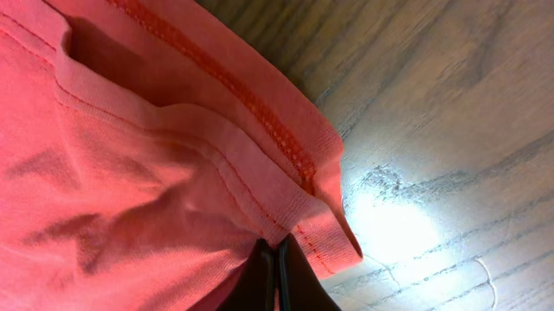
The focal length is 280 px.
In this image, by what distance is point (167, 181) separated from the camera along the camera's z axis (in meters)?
0.12

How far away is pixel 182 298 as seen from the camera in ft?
0.44

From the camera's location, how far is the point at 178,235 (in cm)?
12.0

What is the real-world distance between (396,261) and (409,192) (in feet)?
0.12

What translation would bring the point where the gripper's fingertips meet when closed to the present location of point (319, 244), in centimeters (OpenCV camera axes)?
(1.9, 0.2, 2.0)

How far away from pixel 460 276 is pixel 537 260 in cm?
3.2

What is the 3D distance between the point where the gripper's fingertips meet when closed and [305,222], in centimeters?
2.1

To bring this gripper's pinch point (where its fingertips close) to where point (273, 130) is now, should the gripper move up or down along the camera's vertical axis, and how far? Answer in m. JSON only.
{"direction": "up", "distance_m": 0.044}

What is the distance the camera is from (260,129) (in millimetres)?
106

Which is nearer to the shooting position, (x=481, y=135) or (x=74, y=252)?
(x=481, y=135)

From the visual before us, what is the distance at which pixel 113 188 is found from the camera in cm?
11.7

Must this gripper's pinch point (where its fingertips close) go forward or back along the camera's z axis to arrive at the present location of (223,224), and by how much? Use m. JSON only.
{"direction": "forward", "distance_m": 0.021}

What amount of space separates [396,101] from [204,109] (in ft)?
0.24

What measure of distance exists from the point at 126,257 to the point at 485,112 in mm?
160

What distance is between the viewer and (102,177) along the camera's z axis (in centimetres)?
11.4

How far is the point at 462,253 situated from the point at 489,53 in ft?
0.28

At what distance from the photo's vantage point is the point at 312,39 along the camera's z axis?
99 millimetres

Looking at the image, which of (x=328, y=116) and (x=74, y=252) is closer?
(x=328, y=116)

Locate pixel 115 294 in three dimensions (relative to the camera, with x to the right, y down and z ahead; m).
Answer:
(-0.079, 0.070, 0.139)

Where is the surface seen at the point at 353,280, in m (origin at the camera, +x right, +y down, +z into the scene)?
(0.038, 0.060, 0.133)

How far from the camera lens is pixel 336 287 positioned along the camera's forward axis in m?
0.14

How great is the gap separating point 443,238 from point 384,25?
0.307 feet

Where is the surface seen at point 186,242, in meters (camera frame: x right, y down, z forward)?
(-0.037, 0.037, 0.119)

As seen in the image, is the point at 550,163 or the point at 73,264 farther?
the point at 73,264

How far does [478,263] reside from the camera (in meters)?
0.13
